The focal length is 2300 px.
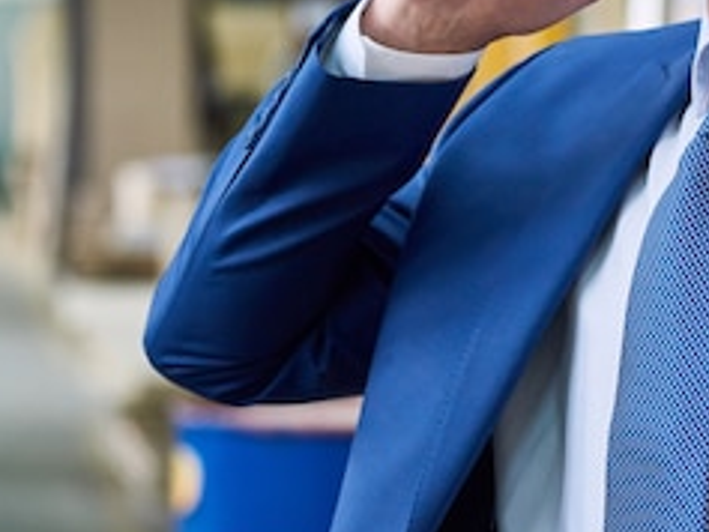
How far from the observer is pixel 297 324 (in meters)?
1.69

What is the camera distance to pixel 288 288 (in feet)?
5.41

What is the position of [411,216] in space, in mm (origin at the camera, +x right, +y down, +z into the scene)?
(43, -37, 1741)

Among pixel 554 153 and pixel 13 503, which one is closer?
pixel 554 153

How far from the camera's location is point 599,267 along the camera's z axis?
164 cm

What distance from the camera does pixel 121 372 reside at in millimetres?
7161

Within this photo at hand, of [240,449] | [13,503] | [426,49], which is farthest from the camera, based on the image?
[13,503]

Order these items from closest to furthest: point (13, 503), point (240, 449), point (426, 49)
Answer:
point (426, 49), point (240, 449), point (13, 503)

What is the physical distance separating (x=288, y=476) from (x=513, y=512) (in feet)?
6.54

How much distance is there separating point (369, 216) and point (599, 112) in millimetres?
181

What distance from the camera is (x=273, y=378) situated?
1755 millimetres

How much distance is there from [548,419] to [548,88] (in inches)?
9.5

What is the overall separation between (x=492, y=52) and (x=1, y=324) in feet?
33.7

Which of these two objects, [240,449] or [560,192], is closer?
[560,192]

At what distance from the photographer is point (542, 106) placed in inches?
66.4

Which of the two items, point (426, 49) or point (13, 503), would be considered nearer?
point (426, 49)

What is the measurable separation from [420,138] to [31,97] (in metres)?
17.7

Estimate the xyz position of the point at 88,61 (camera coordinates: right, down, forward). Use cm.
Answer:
(-171, -132, 1475)

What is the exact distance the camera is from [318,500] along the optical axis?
12.1 ft

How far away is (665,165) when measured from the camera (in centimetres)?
162

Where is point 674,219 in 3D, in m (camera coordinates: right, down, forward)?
(0.21, -0.03, 1.52)

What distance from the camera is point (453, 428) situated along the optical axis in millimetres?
1585

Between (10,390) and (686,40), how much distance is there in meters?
9.58
